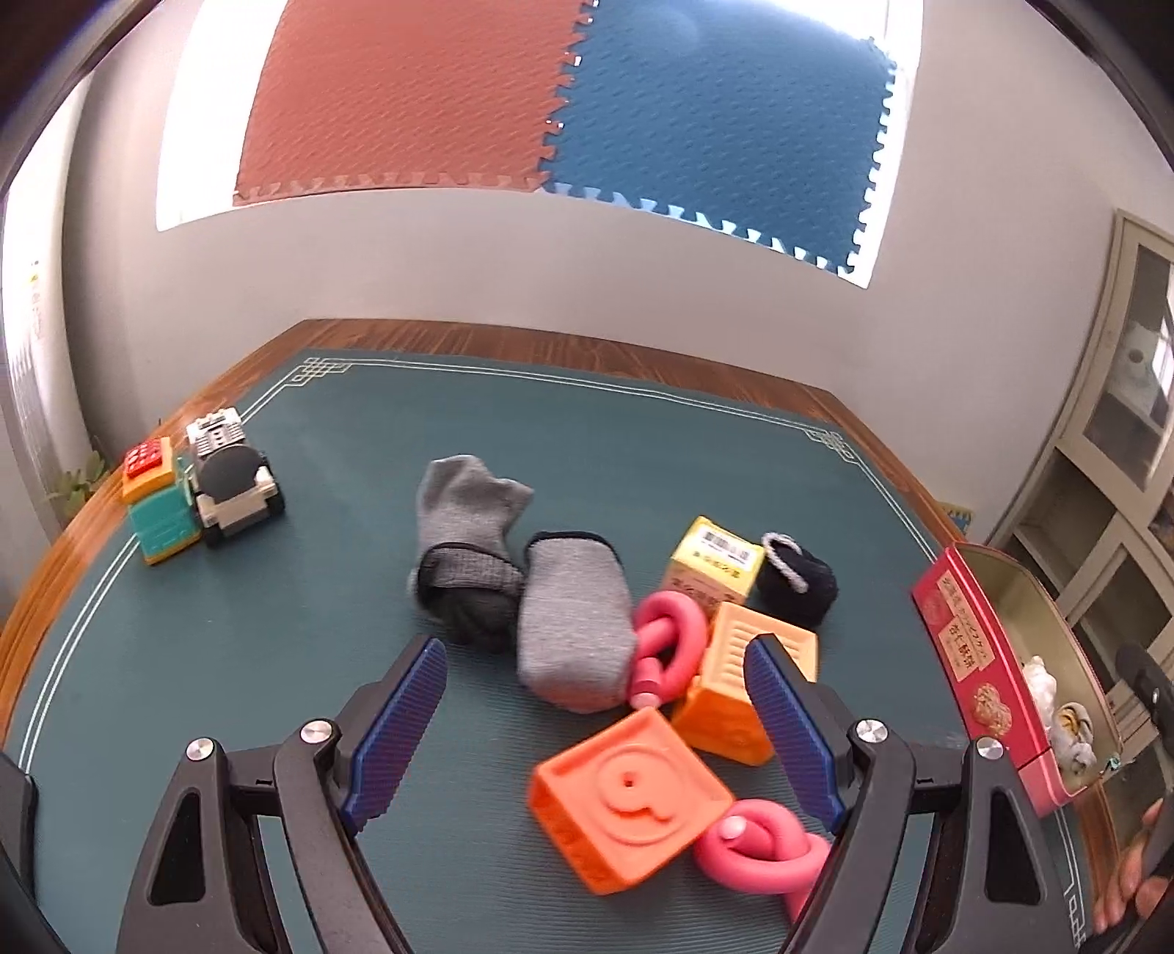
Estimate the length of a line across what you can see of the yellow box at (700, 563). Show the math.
Physical size ≈ 4.5 cm
Opposite edges: (674, 550), (750, 589)
Apparent size = sqrt((750 - 674)^2 + (589 - 550)^2) = 85 px
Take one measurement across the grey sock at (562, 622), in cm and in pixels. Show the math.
Physical size ≈ 4.9 cm
Opposite edges: (519, 622), (630, 622)
Apparent size = 630 - 519 = 111 px
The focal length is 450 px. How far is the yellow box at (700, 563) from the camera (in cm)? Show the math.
Depth = focal length * physical size / apparent size = 450 * 4.5 / 85 = 23.8 cm
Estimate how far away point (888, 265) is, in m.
0.612
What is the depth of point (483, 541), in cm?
21.6
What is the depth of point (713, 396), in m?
0.582
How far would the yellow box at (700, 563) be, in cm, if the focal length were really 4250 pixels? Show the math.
Depth = focal length * physical size / apparent size = 4250 * 4.5 / 85 = 225.0 cm
